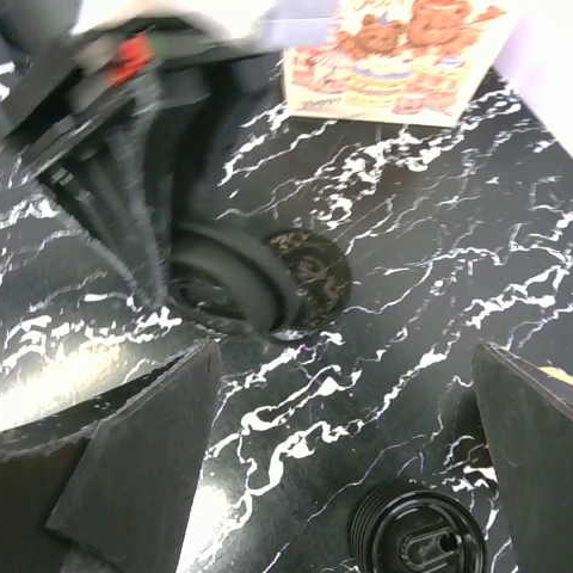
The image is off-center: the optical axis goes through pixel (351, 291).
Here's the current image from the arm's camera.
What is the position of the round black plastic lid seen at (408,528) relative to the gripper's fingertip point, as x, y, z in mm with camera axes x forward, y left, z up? [206, -46, -161]
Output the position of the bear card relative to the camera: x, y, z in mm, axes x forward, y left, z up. [475, -48, 236]
